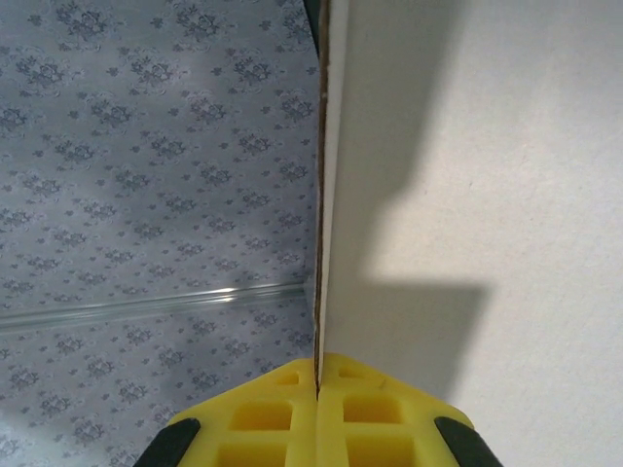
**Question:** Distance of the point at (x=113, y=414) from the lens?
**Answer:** Roughly 0.668 metres.

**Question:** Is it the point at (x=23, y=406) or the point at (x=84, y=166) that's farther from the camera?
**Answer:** The point at (x=23, y=406), I'd say.

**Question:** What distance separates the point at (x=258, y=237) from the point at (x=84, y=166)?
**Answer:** Roughly 0.321 metres.

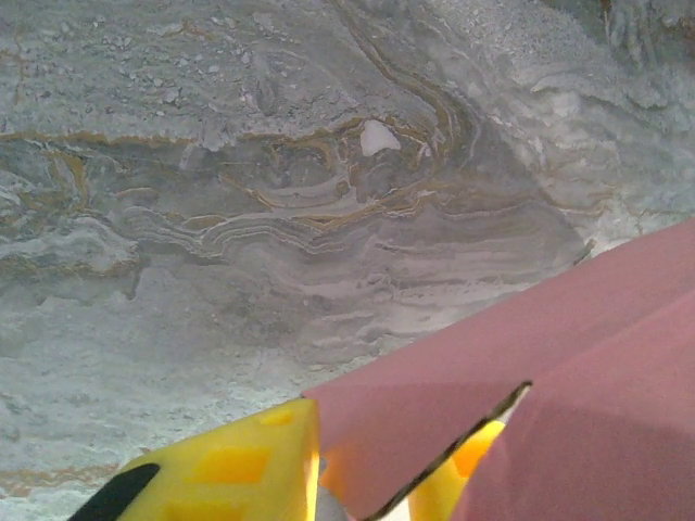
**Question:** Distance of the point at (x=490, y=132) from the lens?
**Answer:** Roughly 0.240 metres.

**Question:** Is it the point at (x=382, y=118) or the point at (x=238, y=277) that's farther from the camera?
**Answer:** The point at (x=382, y=118), I'd say.

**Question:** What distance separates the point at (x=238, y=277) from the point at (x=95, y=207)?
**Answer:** Roughly 0.063 metres.

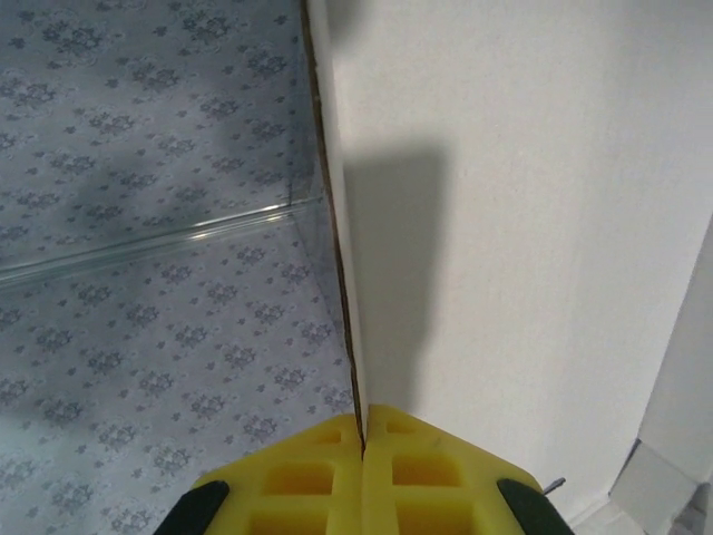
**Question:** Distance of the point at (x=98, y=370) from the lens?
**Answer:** Roughly 0.661 metres.

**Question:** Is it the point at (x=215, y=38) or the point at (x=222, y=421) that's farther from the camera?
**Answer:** The point at (x=222, y=421), I'd say.

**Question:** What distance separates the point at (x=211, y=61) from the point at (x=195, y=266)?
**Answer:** Roughly 0.365 metres.

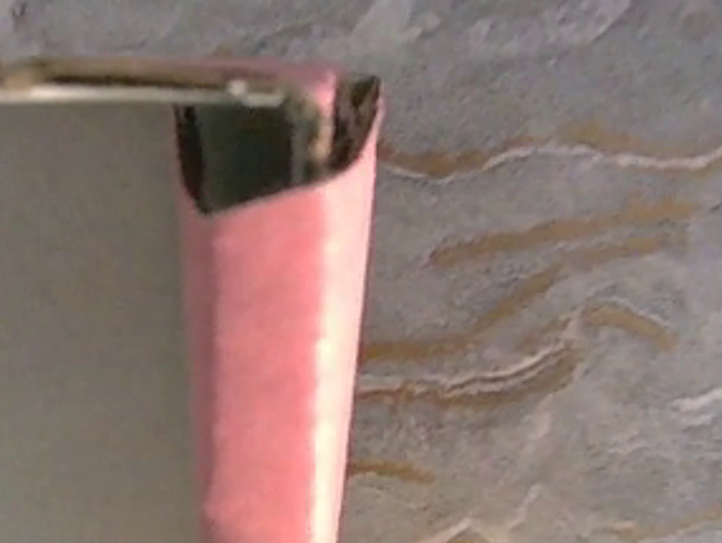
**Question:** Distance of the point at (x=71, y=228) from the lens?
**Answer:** Roughly 0.090 metres.

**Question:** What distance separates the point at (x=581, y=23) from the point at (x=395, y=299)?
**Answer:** Roughly 0.028 metres.

